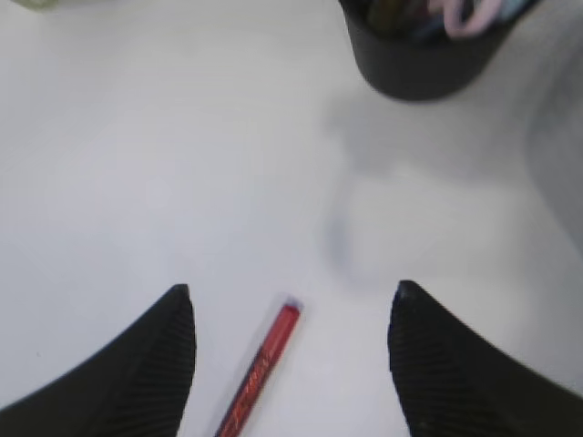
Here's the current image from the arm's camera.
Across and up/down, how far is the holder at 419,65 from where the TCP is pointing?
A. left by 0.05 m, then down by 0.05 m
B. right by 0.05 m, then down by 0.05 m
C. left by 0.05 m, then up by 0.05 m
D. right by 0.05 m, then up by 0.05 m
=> D
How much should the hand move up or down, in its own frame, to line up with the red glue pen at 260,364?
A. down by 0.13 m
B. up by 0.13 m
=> A
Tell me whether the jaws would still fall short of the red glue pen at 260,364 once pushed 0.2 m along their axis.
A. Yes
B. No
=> B
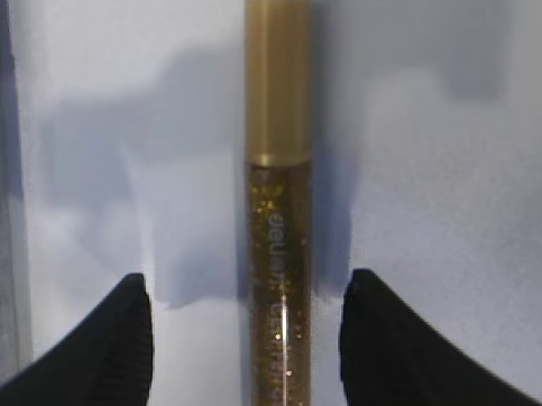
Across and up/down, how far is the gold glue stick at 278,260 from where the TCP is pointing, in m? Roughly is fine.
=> Right by 0.01 m, then up by 0.01 m
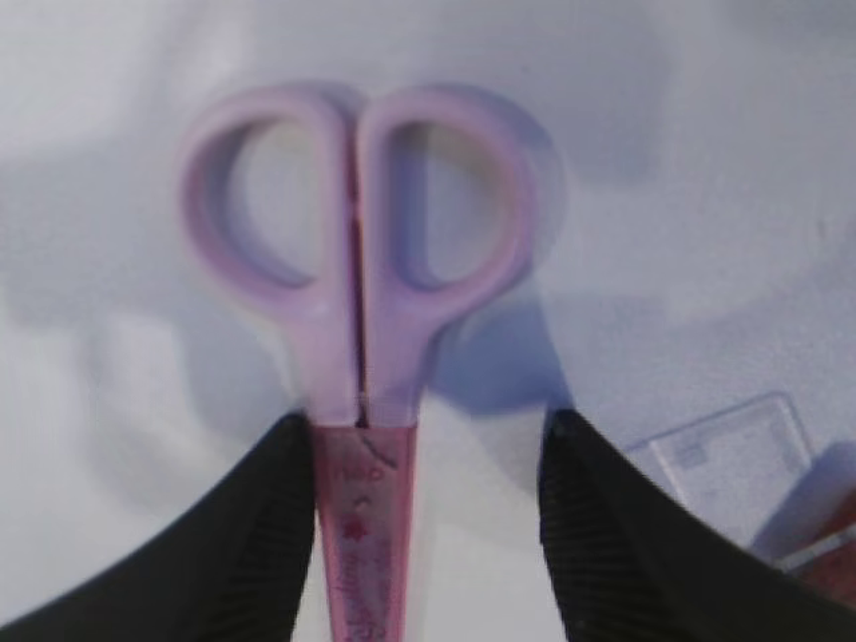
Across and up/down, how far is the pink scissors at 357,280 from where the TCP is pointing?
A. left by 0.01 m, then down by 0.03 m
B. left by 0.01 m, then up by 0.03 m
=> B
